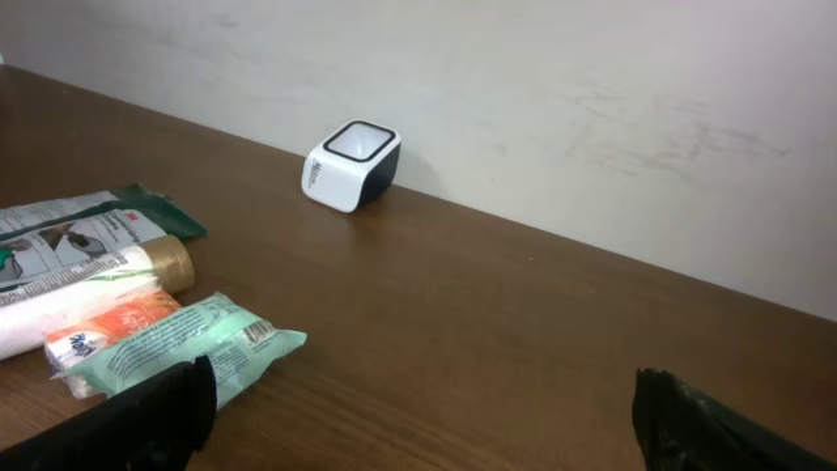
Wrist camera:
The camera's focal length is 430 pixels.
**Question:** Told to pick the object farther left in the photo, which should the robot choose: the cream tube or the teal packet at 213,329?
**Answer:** the cream tube

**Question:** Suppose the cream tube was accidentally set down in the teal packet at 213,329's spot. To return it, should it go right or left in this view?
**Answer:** left

